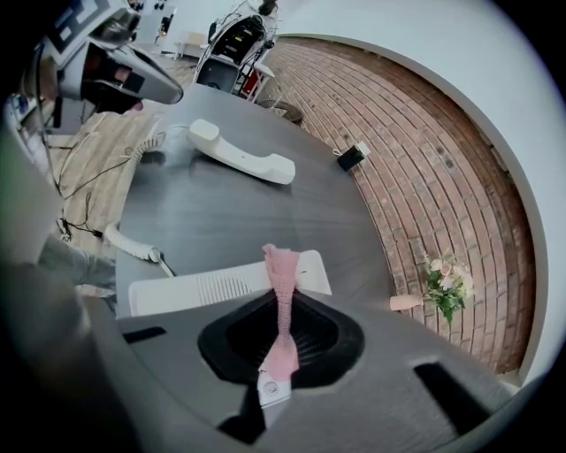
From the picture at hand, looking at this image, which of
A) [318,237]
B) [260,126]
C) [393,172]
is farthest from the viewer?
[393,172]

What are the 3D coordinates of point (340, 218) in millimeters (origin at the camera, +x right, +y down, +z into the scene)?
(170, -12, 387)

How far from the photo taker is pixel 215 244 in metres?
0.160

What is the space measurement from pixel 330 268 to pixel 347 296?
86mm

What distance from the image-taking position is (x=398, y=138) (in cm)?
47.2

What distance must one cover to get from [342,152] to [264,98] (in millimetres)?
1857

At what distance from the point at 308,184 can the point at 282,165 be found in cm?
13.1

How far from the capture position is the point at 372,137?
0.577 metres

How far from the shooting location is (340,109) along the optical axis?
0.719 meters

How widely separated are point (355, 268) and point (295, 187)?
0.274m

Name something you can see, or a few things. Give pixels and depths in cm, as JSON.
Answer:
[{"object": "cloth", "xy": [283, 279], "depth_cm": 9.9}]

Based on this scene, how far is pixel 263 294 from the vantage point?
0.093 meters

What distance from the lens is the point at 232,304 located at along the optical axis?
0.242 feet

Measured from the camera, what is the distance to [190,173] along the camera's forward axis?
17.2 cm

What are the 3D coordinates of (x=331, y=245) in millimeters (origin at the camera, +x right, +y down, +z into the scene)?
(109, 55, 303)

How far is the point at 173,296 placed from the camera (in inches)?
3.47

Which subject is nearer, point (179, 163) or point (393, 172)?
point (179, 163)

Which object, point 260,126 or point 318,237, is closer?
point 318,237
